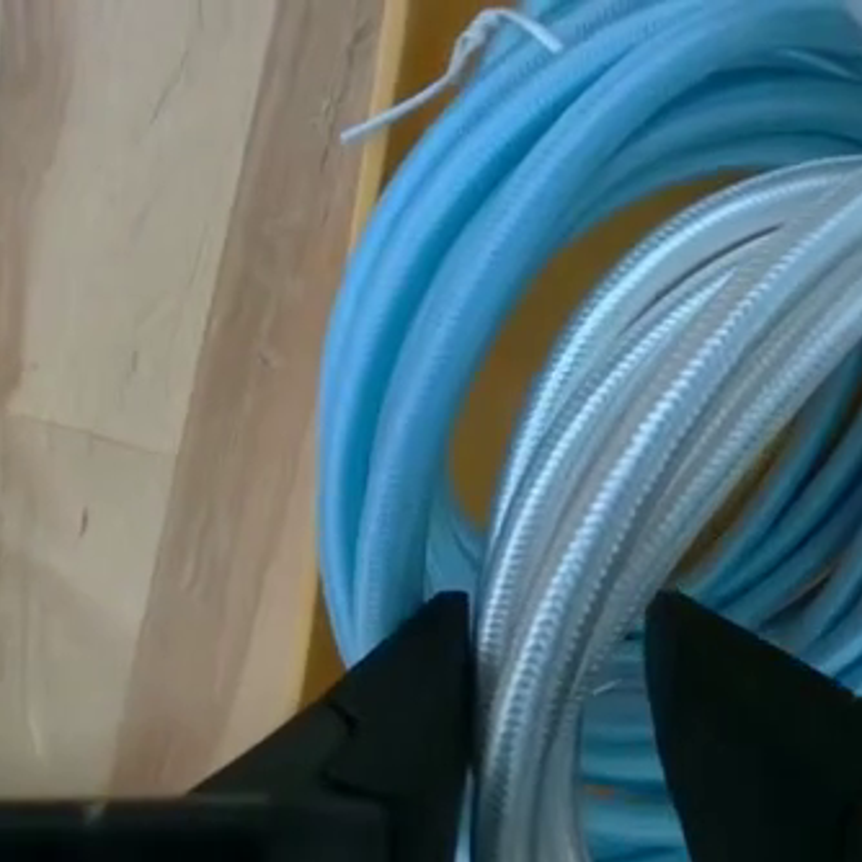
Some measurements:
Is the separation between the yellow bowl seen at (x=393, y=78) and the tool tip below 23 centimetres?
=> Yes
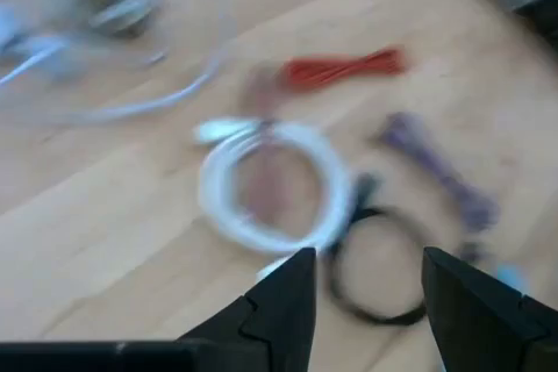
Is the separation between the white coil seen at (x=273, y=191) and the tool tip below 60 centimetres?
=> Yes
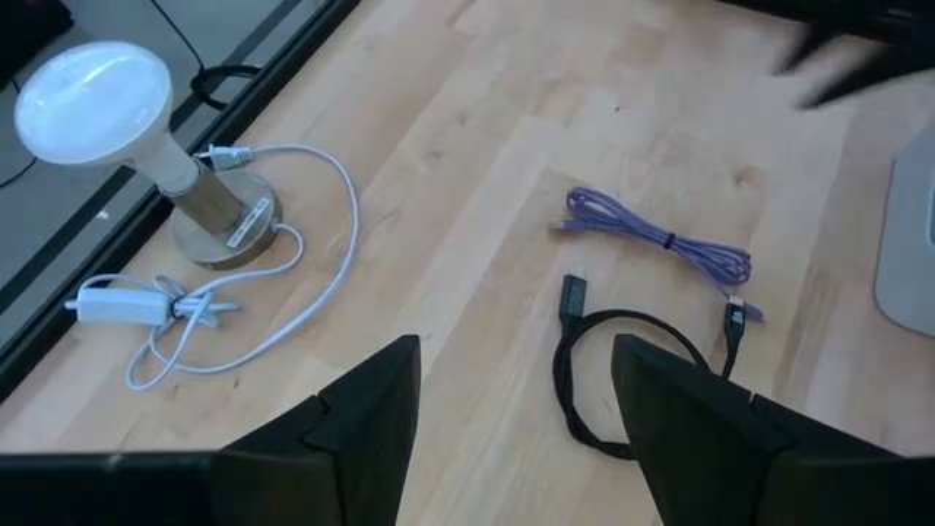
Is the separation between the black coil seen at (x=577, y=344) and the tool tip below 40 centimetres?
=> Yes
